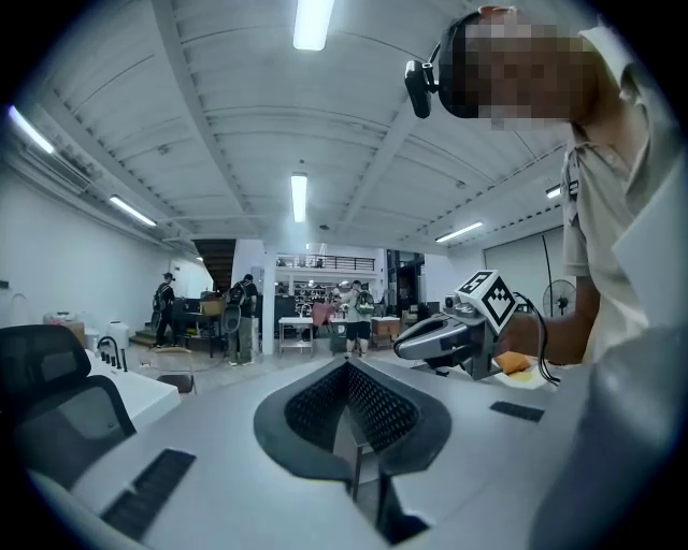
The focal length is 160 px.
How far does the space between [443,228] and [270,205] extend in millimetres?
3873

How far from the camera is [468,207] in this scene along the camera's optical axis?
8.308 ft

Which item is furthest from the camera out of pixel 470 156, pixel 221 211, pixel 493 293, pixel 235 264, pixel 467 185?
pixel 235 264

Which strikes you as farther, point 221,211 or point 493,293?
point 221,211

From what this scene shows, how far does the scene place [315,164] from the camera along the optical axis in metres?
1.838

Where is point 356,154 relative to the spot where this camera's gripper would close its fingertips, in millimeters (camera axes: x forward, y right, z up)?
(1555, 129, 1549)

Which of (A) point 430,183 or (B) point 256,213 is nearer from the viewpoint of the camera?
(A) point 430,183

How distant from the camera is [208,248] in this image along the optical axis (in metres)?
3.600

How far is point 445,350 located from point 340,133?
6.657 feet

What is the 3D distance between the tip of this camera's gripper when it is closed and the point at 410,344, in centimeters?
13.1

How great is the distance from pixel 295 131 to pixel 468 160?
6.880ft

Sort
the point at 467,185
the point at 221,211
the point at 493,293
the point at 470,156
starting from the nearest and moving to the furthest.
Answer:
1. the point at 493,293
2. the point at 470,156
3. the point at 467,185
4. the point at 221,211

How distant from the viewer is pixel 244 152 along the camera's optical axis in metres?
1.484

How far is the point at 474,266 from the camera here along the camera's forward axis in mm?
3995

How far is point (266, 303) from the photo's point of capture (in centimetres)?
337.8

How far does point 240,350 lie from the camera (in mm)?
2608

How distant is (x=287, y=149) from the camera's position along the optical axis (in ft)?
5.131

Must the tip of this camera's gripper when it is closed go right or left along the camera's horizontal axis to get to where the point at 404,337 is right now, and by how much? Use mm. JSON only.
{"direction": "right", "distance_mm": 85}

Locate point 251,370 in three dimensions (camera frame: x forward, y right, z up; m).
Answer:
(2.370, -1.616, -1.572)

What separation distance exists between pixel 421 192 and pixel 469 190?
2.648 ft

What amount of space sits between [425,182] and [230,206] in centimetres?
340.4

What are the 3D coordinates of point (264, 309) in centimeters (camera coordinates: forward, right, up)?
(334.8, -175.7, -68.1)

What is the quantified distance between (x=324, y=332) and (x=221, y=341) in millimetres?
2417

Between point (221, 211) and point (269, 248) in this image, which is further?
point (269, 248)

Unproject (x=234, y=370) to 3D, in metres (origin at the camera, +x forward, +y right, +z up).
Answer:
(2.256, -1.872, -1.555)

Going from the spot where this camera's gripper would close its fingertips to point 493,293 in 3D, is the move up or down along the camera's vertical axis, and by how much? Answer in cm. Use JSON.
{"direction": "up", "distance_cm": 3.3}

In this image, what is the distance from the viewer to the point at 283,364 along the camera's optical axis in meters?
2.767
